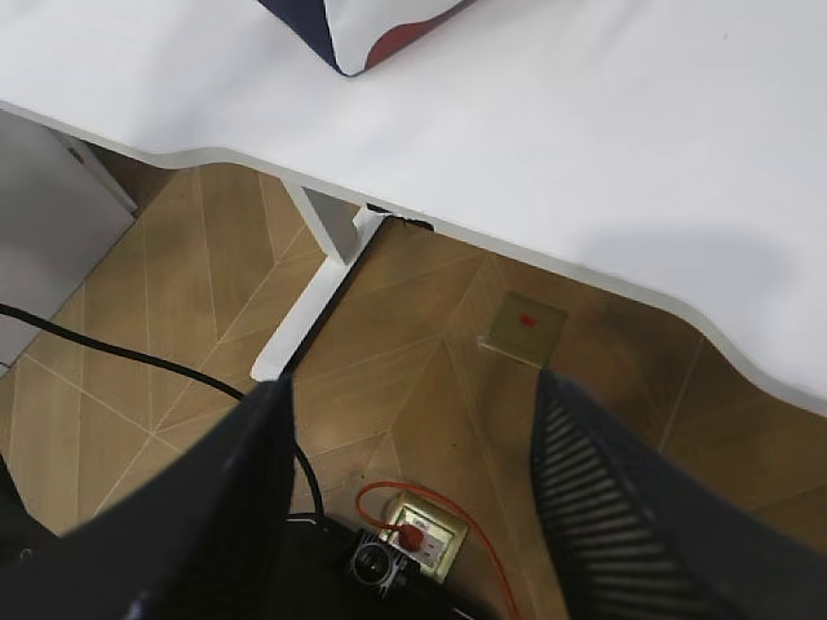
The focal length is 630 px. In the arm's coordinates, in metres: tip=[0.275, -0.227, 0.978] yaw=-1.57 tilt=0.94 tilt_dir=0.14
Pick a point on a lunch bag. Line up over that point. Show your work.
Lunch bag: pixel (376, 26)
Going straight down, the gripper lands at: (480, 538)
Offset right in the picture ≈ -0.048 m
Offset up in the picture ≈ 0.319 m
Picture right, in the arm's axes = (cos(yaw), sin(yaw)) = (cos(-1.57), sin(-1.57)) = (0.001, -1.000)
Picture up, in the arm's axes = (-sin(yaw), cos(yaw)) = (1.000, 0.001)
Move = offset right * picture right + offset up * picture up = -0.048 * (0.001, -1.000) + 0.319 * (1.000, 0.001) = (0.319, 0.048) m
Target = tip + move = (0.275, -0.227) + (0.319, 0.048) = (0.594, -0.179) m
Length of the move = sqrt(0.319^2 + 0.048^2) = 0.323 m
Already lined up (within 0.02 m)? 0.323 >= 0.02, so no
